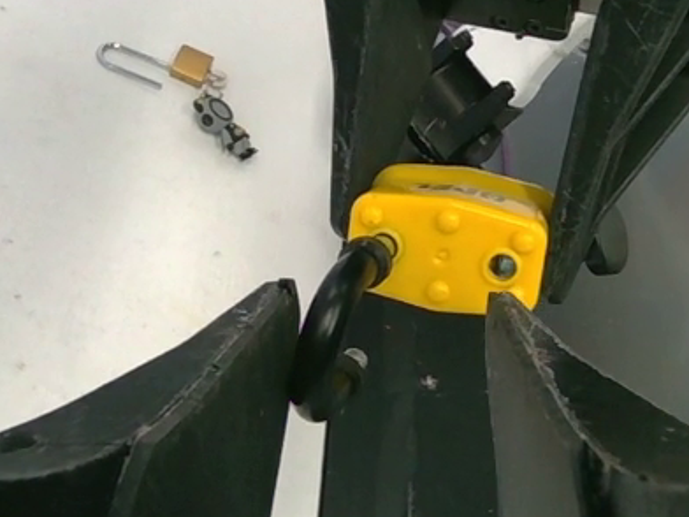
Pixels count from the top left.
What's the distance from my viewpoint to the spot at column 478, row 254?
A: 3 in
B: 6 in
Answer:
B
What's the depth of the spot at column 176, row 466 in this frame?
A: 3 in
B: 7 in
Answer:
A
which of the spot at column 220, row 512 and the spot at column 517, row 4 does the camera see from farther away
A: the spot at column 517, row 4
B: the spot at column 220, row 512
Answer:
A
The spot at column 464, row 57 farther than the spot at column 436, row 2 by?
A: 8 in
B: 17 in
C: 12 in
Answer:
C
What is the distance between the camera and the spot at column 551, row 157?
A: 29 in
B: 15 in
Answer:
A
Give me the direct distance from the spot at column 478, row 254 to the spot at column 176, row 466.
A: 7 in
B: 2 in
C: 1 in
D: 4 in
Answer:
D
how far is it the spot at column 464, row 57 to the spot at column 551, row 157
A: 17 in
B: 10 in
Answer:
B
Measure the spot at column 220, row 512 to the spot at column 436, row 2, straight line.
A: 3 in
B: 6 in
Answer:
B
